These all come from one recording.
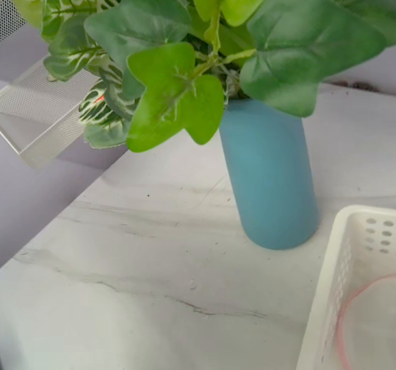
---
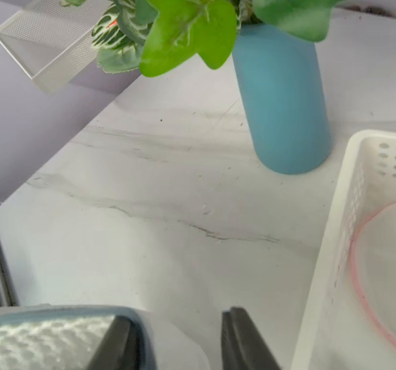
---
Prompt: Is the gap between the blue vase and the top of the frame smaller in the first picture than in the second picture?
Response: no

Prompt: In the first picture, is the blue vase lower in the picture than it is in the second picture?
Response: yes

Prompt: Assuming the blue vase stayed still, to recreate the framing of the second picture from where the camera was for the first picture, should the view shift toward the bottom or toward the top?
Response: toward the bottom

